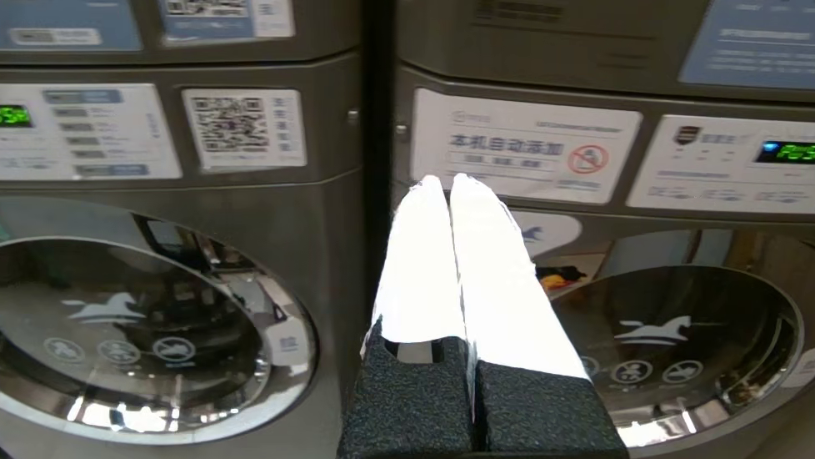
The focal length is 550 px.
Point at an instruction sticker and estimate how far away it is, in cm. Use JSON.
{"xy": [539, 149], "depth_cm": 49.9}
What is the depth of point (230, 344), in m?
0.764
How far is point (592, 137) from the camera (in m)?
0.485
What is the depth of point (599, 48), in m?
0.425
